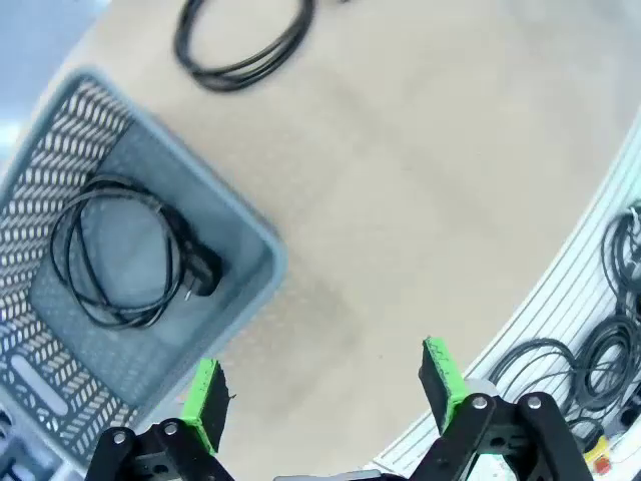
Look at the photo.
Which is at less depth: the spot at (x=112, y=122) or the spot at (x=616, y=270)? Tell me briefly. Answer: Looks like the spot at (x=112, y=122).
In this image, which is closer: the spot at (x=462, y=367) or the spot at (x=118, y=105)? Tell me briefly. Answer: the spot at (x=118, y=105)
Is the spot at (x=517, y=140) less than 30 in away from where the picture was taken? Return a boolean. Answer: True
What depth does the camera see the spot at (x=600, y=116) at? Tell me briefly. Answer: The depth is 13.6 in.
